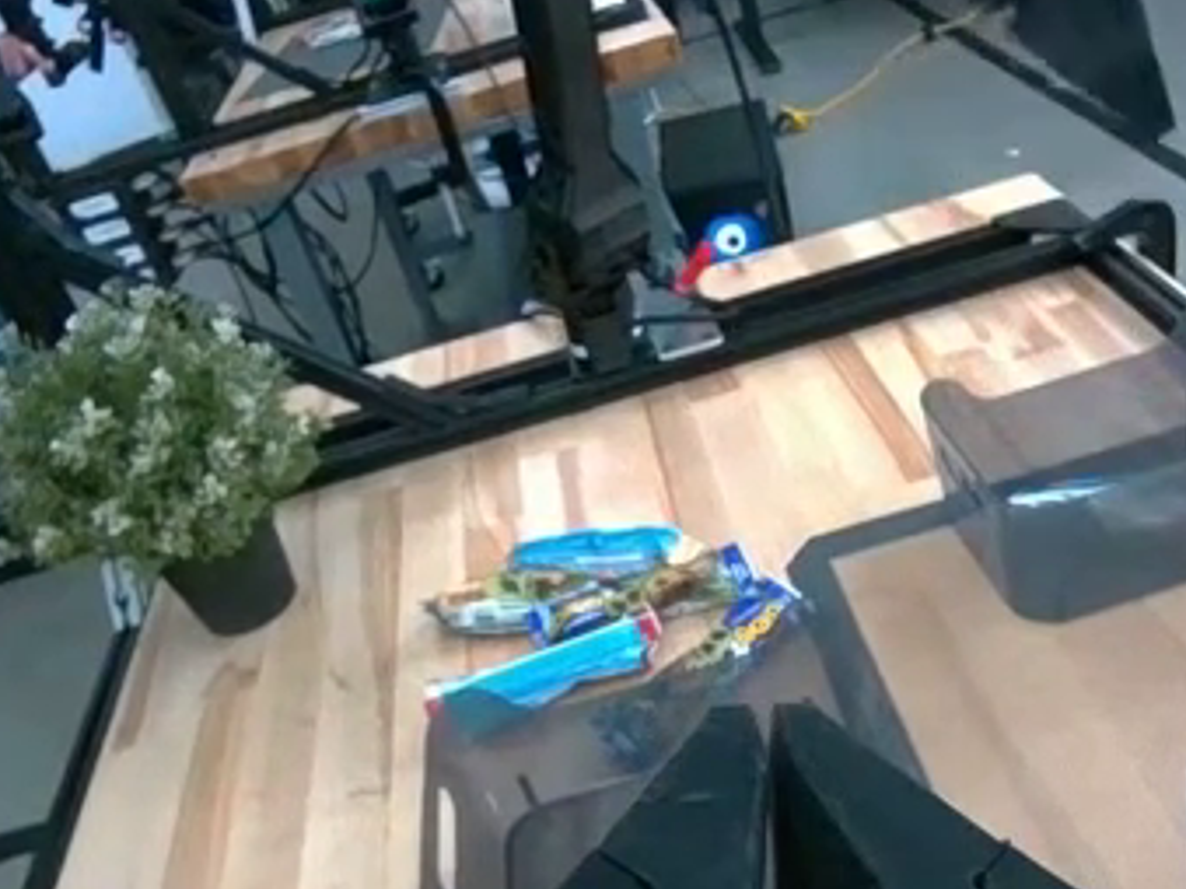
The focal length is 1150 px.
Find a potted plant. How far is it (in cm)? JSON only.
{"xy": [148, 449], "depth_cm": 60.9}
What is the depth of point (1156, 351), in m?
0.650
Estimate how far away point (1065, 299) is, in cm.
82.9
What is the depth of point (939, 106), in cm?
353.0
